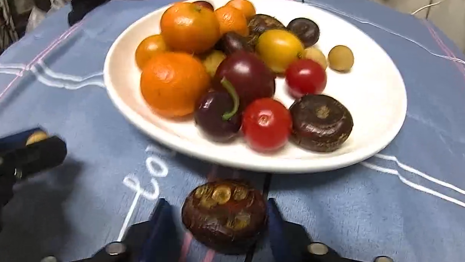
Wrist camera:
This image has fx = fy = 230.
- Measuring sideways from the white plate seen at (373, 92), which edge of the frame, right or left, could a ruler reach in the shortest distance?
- Right.
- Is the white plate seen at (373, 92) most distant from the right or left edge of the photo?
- Left.
